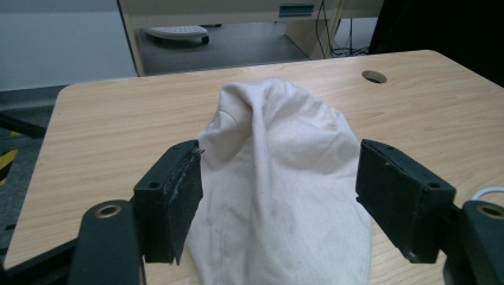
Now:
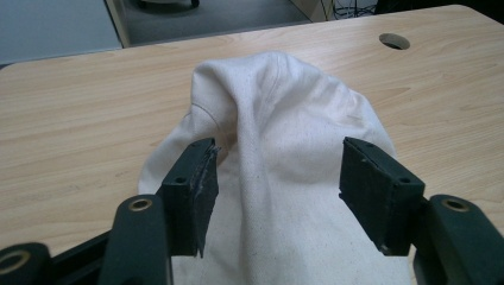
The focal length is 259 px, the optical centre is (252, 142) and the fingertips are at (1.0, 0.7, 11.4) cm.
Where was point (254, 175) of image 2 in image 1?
[262, 159]
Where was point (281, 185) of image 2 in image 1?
[279, 168]
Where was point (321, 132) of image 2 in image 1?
[307, 132]
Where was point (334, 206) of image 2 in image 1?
[317, 186]
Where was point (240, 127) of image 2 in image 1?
[254, 125]
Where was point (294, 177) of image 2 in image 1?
[288, 162]
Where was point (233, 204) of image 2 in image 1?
[245, 180]
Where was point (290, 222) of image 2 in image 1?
[285, 192]
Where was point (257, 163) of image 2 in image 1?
[264, 151]
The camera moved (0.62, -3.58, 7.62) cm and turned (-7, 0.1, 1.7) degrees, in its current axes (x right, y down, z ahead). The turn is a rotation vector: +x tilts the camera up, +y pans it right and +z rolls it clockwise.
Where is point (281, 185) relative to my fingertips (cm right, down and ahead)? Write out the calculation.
In image 1: (279, 168)
Lens distortion: small
Corrected for the turn = (279, 168) rotated by (7, -0.1, -1.7) degrees = (279, 135)
Parallax in y = 135 − 185 = -50 px
Pixels from centre = 135 − 142 = -7 px
Depth = (focal length × move down − pixels from centre × move ahead) / parallax = (259 × (-3.58) − (-7) × 7.62) / (-50) = (-927.22 − (-53.34)) / (-50) = -873.88 / (-50) = 17.5 cm
Right of the camera = (x − centre x) × depth / focal length = (281 − 252) × 17.5 / 259 = 2.0 cm
Down from the camera = (y − centre y) × depth / focal length = (185 − 142) × 17.5 / 259 = 2.9 cm
From the fingertips = (right, down, depth) − fingertips = (2.0, 2.9, 17.5) − (1.0, 0.7, 11.4) = (1.0, 2.2, 6.1) cm
Is that point where the fingertips would close? no
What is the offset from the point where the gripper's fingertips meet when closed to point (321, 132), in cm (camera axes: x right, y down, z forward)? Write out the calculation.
In image 1: (307, 132)
Lens distortion: small
Corrected for the turn = (307, 132) rotated by (7, -0.1, -1.7) degrees = (306, 98)
Parallax in y = 98 − 132 = -34 px
Pixels from centre = 98 − 142 = -44 px
Depth = (focal length × move down − pixels from centre × move ahead) / parallax = (259 × (-3.58) − (-44) × 7.62) / (-34) = (-927.22 − (-335.28)) / (-34) = -591.94 / (-34) = 17.4 cm
Right of the camera = (x − centre x) × depth / focal length = (321 − 252) × 17.4 / 259 = 4.6 cm
Down from the camera = (y − centre y) × depth / focal length = (132 − 142) × 17.4 / 259 = -0.7 cm
From the fingertips = (right, down, depth) − fingertips = (4.6, -0.7, 17.4) − (1.0, 0.7, 11.4) = (3.6, -1.4, 6.0) cm
Is that point where the fingertips would close? no
